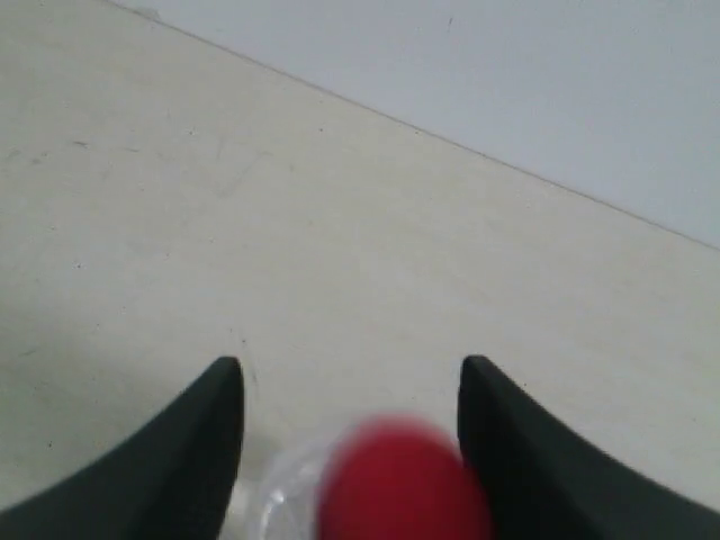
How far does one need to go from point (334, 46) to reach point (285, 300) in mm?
179

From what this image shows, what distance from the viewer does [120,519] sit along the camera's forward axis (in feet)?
0.207

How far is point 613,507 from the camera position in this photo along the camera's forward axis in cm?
6.6

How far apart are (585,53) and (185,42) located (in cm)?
29.1

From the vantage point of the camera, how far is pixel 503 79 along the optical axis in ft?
1.173

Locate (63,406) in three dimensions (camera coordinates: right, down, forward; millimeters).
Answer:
(-161, 87, 306)

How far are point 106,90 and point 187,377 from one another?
219 millimetres

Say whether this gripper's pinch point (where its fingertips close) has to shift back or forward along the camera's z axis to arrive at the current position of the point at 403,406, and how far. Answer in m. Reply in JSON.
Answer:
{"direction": "forward", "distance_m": 0.217}

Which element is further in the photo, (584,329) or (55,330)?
(584,329)

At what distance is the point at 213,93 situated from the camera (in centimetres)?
41.6

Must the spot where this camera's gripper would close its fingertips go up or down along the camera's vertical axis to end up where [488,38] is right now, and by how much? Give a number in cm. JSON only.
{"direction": "up", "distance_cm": 15.6}

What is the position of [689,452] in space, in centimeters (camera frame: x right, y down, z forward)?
(21.1, 13.2, 35.7)

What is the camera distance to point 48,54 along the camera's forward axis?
406 millimetres

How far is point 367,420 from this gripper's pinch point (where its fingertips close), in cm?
22.2

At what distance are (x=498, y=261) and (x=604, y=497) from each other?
335 mm

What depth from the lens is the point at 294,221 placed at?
1.249 ft

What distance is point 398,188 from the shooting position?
0.407m

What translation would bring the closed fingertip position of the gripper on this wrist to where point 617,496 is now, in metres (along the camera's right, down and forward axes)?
(0.032, -0.001, -0.052)

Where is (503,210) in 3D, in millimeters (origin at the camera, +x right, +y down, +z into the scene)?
(108, -27, 414)

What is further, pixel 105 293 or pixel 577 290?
pixel 577 290

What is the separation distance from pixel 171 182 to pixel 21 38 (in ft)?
0.539

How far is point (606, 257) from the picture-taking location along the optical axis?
413 millimetres

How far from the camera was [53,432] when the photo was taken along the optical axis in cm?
29.9

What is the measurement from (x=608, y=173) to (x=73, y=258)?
0.364 m
